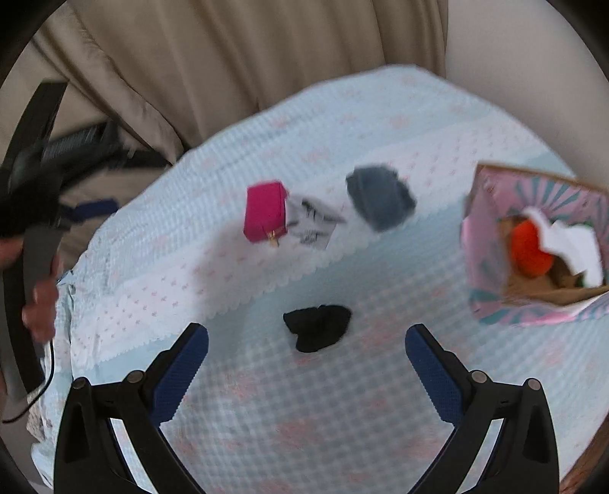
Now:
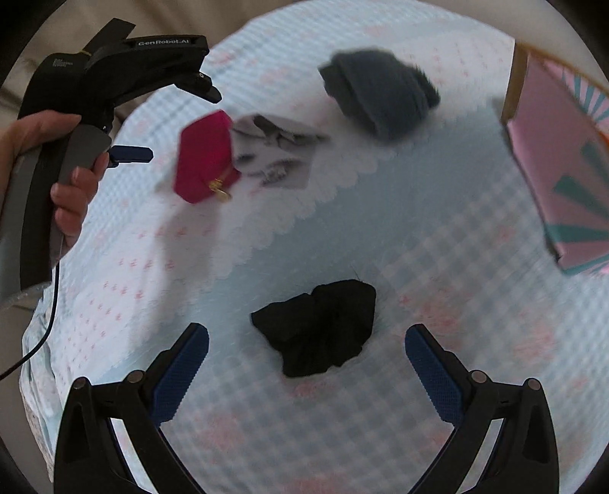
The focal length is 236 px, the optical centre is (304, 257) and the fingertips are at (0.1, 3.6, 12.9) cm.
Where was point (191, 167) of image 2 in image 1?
[255, 218]
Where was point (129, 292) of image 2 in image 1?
[190, 288]
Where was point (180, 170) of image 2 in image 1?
[248, 217]
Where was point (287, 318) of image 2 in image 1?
[303, 318]
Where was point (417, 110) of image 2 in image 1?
[398, 212]
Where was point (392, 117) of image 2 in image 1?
[381, 217]
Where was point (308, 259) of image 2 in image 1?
[319, 290]
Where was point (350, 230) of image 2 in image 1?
[345, 279]
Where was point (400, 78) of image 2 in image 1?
[390, 192]
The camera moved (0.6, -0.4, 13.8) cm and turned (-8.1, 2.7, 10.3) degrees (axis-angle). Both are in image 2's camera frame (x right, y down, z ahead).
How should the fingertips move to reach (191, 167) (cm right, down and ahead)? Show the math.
In image 1: (255, 218)
Lens distortion: too large to triangulate
Depth ≈ 20.3 cm
Right of the camera ≈ -11.3 cm
Down from the camera ≈ -8.9 cm
Offset = (right, down, depth) − fingertips = (-11.3, -8.9, 20.3) − (0.1, 3.6, 12.9) = (-11.4, -12.5, 7.4) cm
Would the fingertips close on that exact spot? no
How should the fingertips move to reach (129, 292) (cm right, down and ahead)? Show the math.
In image 1: (190, 288)
Lens distortion: too large to triangulate
Depth ≈ 21.9 cm
Right of the camera ≈ -20.7 cm
Down from the camera ≈ 4.1 cm
Offset = (right, down, depth) − fingertips = (-20.7, 4.1, 21.9) − (0.1, 3.6, 12.9) = (-20.8, 0.5, 9.0) cm
Would the fingertips close on that exact spot? no
